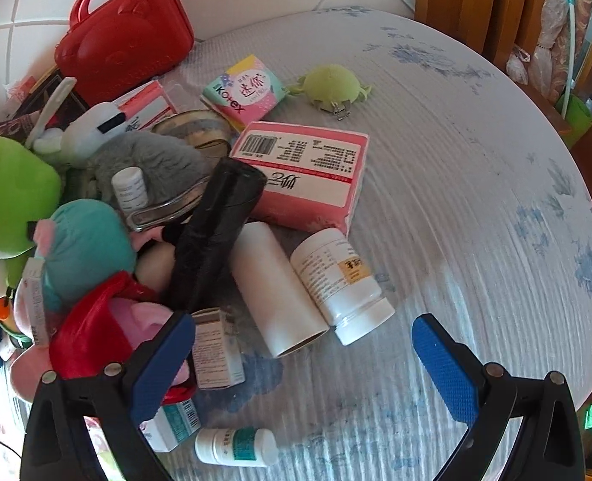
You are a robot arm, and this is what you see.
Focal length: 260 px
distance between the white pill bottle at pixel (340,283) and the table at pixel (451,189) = 16.1 centimetres
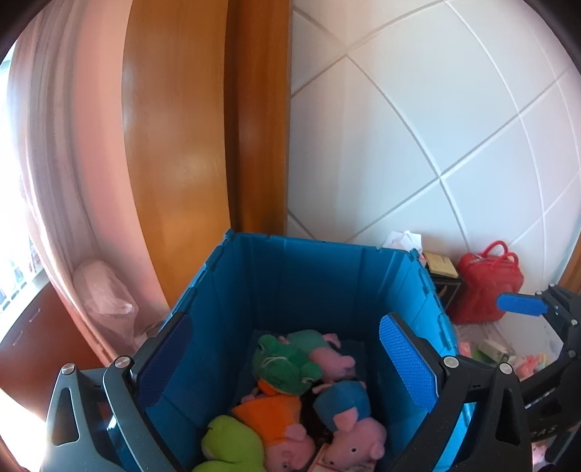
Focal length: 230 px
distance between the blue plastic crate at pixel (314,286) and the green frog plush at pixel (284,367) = 20.2 centimetres
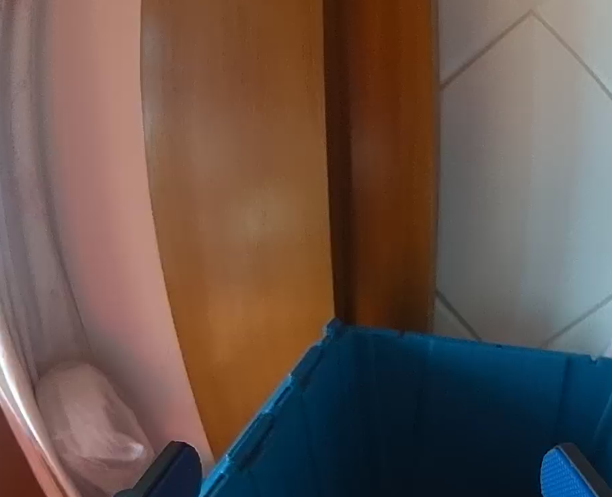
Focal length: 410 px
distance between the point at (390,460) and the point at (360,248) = 29.4 centimetres
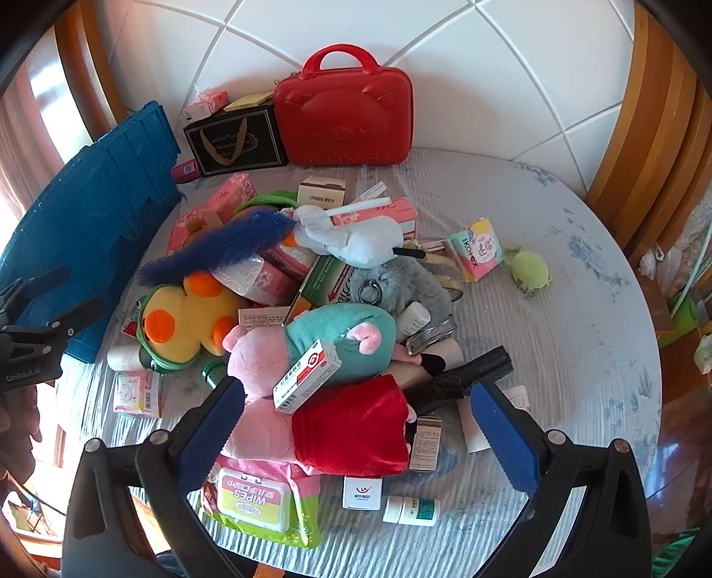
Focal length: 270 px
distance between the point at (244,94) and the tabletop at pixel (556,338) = 89.8 centimetres
